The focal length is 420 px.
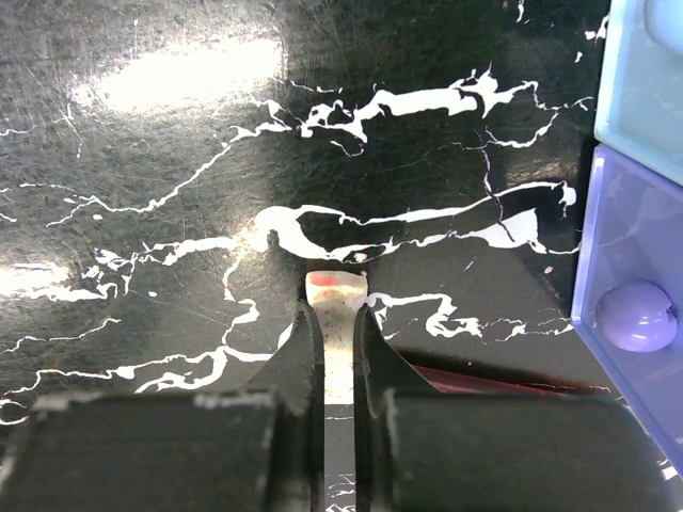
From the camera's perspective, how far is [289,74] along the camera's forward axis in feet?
0.363

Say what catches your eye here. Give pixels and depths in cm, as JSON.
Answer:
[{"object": "purple bin", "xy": [640, 267], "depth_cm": 11.4}, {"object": "red pen", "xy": [480, 379], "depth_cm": 17.7}, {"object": "small white eraser", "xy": [334, 304], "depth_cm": 14.0}]

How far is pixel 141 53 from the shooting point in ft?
0.349

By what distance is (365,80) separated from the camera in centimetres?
11.2

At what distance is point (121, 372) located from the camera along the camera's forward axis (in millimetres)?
166

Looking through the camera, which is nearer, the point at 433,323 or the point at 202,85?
the point at 202,85

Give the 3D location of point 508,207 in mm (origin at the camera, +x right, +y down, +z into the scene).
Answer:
(53, -17, 135)

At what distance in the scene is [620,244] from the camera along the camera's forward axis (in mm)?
122

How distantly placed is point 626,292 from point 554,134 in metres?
0.049

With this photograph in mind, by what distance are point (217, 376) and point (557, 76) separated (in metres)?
0.158

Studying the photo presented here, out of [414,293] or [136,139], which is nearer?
[136,139]

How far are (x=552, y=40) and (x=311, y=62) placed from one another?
0.064m

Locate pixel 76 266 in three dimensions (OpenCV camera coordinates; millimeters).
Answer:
(-91, 2, 139)

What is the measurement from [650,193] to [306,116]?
9.2 cm

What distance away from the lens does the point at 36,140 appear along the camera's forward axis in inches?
4.59

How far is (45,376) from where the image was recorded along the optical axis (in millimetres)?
165

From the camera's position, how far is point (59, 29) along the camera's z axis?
4.04 inches

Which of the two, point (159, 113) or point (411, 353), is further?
point (411, 353)
